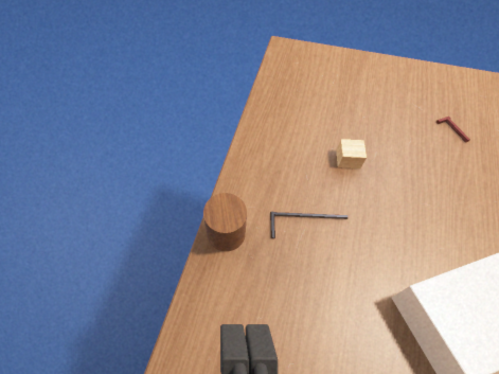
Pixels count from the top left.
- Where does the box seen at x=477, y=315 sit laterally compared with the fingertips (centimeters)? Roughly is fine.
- right 20 cm
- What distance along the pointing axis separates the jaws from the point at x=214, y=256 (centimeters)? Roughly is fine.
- 24 cm
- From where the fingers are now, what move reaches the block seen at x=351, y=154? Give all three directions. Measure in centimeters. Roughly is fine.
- right 15 cm / up 3 cm / forward 29 cm
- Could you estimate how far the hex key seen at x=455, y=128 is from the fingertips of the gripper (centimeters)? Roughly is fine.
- 44 cm
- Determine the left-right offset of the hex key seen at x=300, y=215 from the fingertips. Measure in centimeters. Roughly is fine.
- right 9 cm
